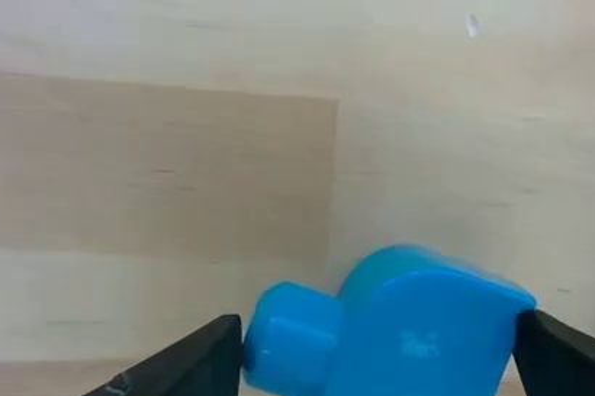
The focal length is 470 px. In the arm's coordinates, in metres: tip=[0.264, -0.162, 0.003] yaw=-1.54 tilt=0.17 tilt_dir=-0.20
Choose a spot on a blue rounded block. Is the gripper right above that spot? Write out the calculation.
Blue rounded block: at (395, 376)
Spot straight below the gripper: (392, 337)
Offset right in the image ≈ 0.001 m
Offset up in the image ≈ -0.008 m
Image right, in the arm's axes = (cos(yaw), sin(yaw)) = (cos(-1.54), sin(-1.54)) = (0.031, -1.000)
Image up, in the arm's axes = (-sin(yaw), cos(yaw)) = (1.000, 0.031)
Move = offset right × image right + offset up × image up = 0.001 × (0.031, -1.000) + (-0.008) × (1.000, 0.031) = (-0.008, -0.001) m
Target = tip + move = (0.264, -0.162) + (-0.008, -0.001) = (0.256, -0.163) m
Distance to move = √((-0.008)² + (-0.001)²) = 0.008 m
Lined up (within 0.02 m)? 0.008 < 0.02, so yes
